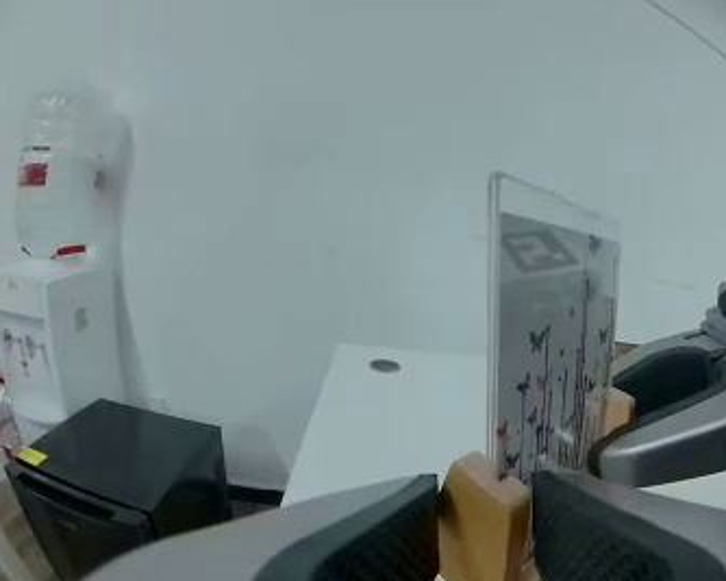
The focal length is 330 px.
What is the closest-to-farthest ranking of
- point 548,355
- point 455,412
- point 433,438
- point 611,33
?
point 548,355
point 433,438
point 455,412
point 611,33

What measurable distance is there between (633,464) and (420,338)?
93.2 centimetres

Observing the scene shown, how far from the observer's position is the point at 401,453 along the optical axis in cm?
43.1

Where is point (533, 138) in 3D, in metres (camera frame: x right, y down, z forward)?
(0.492, -0.488, 0.872)

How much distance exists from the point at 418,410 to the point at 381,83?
0.875m

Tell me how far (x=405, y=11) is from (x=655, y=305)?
135.8 centimetres

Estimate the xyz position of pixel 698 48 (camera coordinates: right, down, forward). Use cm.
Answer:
(122.7, -106.4, 70.2)

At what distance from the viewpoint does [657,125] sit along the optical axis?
2.625 feet

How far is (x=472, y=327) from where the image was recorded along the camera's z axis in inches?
39.27

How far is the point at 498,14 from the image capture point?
2.657 feet

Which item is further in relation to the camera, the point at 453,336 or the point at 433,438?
the point at 453,336

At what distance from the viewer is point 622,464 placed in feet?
0.310

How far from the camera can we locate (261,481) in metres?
1.174

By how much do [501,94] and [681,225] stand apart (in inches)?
33.99

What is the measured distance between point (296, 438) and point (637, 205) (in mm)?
1463

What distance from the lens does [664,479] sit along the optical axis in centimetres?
8.6

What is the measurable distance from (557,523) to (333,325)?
0.974 meters

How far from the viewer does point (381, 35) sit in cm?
86.5

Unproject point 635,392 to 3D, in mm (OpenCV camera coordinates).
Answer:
(160, 63, 146)

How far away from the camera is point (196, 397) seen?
3.681ft

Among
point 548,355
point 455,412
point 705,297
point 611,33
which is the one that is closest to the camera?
point 548,355

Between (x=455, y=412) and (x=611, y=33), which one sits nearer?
(x=455, y=412)
